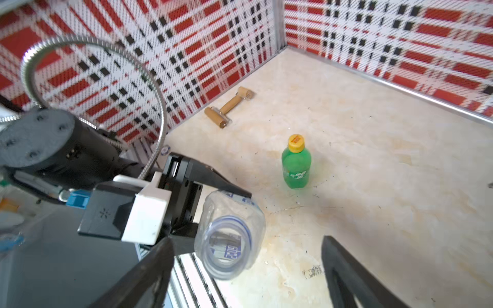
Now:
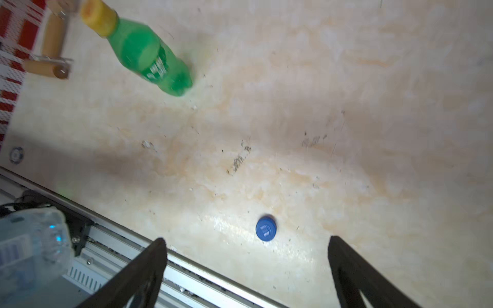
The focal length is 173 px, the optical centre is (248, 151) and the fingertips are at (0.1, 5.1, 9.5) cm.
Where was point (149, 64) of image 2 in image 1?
[297, 171]
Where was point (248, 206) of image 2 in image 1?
out of view
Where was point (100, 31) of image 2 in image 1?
[293, 150]
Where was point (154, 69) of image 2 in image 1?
[298, 174]
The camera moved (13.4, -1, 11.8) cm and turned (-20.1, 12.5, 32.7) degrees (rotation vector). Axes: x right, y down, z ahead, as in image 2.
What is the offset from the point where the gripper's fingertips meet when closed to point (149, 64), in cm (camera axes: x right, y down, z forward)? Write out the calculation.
Match in image 1: (297, 171)
Lens distortion: small
Without the rotation = (297, 171) rotated by (20.1, -12.5, -32.7) degrees = (247, 93)
Disparity in x = 247 - 149 = 98 px
Pixels from centre = 247 - 248 = -1 px
Depth = (focal length * move right - pixels from centre * move ahead) / disparity = (173 * 13.4 - (-1) * 11.8) / 98 = (2318.2 - (-11.8)) / 98 = 2330 / 98 = 23.8 cm
Right of the camera: about -13.7 cm
Down from the camera: about -11.2 cm
Offset = (right, down, depth) - fingertips = (-13.7, -11.2, 23.8) - (0.1, 5.1, 9.5) = (-13.8, -16.3, 14.3) cm
Would closing now pinch that exact spot? no
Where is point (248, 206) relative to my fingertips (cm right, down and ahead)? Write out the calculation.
Match in image 1: out of view, so can't triangulate
Estimated depth: about 28.5 cm
Right of the camera: about 0.1 cm
Down from the camera: about 8.5 cm
Offset = (right, down, depth) - fingertips = (0.1, 8.5, 28.5) - (0.1, 5.1, 9.5) = (0.0, 3.4, 19.0) cm
Would closing now pinch that exact spot? no
